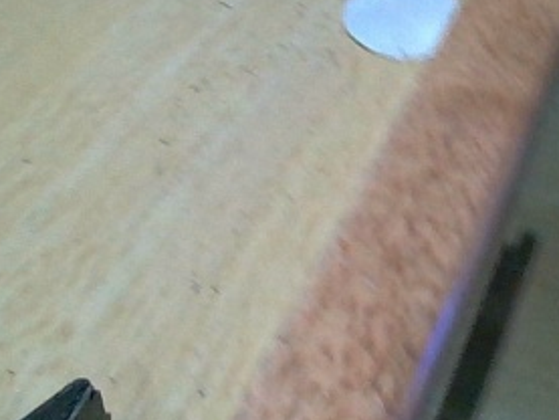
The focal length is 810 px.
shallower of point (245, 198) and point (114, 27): Point (245, 198).
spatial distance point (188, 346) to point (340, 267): 0.025 m.
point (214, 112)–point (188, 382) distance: 0.058 m.
